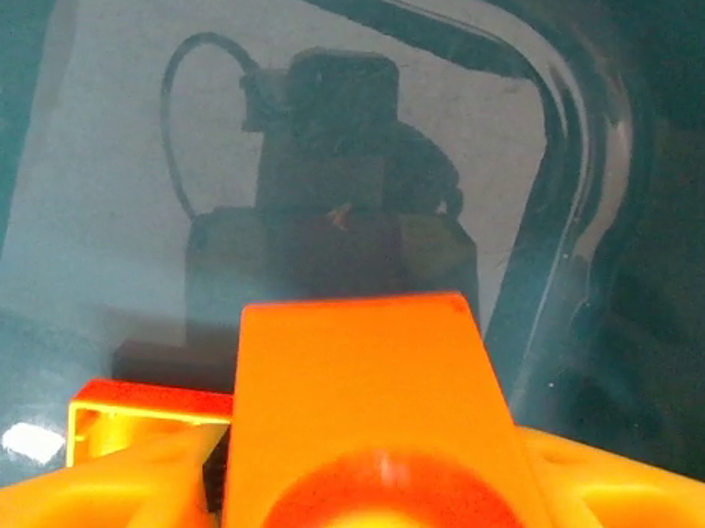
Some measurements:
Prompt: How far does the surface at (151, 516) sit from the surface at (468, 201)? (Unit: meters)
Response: The Euclidean distance from the surface at (468, 201) to the surface at (151, 516) measures 0.079 m.

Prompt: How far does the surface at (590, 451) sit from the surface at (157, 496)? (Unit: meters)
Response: The Euclidean distance from the surface at (157, 496) to the surface at (590, 451) measures 0.055 m.

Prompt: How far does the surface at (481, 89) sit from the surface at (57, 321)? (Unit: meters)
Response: The Euclidean distance from the surface at (57, 321) to the surface at (481, 89) measures 0.095 m.

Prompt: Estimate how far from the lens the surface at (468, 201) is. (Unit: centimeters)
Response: The surface at (468, 201) sits 11.7 cm from the camera.

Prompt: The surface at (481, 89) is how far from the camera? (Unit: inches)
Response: The z-distance from the camera to the surface at (481, 89) is 4.4 in.

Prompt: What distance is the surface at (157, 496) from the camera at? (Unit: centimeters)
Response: The distance from the camera to the surface at (157, 496) is 6.8 cm.

